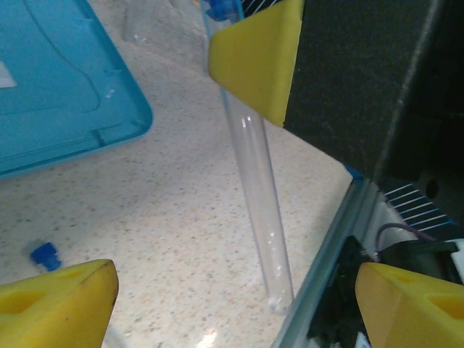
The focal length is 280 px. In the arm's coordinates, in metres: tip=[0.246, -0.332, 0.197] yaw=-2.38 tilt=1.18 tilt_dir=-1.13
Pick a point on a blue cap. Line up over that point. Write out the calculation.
Blue cap: pixel (44, 257)
Where the gripper would land: (94, 324)
Error right in the picture ≈ -0.050 m
Error up in the picture ≈ 0.040 m
Picture right, in the arm's axes = (cos(yaw), sin(yaw)) = (cos(-2.38), sin(-2.38)) = (-0.724, -0.690)
Picture up, in the arm's axes = (-sin(yaw), cos(yaw)) = (0.690, -0.724)
Move = error right × picture right + error up × picture up = -0.050 × (-0.724, -0.690) + 0.040 × (0.690, -0.724) = (0.064, 0.006) m
New position = tip + move = (0.246, -0.332) + (0.064, 0.006) = (0.310, -0.326) m
Distance to move = √(0.064² + 0.006²) = 0.064 m
Lined up already (within 0.02 m)? 0.064 ≥ 0.02, so no
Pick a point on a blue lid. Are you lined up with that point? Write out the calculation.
Blue lid: pixel (73, 101)
Where the gripper would land: (94, 324)
Error right in the picture ≈ -0.077 m
Error up in the picture ≈ 0.193 m
Picture right, in the arm's axes = (cos(yaw), sin(yaw)) = (cos(-2.38), sin(-2.38)) = (-0.724, -0.690)
Picture up, in the arm's axes = (-sin(yaw), cos(yaw)) = (0.690, -0.724)
Move = error right × picture right + error up × picture up = -0.077 × (-0.724, -0.690) + 0.193 × (0.690, -0.724) = (0.189, -0.087) m
New position = tip + move = (0.246, -0.332) + (0.189, -0.087) = (0.435, -0.419) m
Distance to move = √(0.189² + (-0.087)²) = 0.208 m
Lined up (within 0.02 m)? 0.208 ≥ 0.02, so no
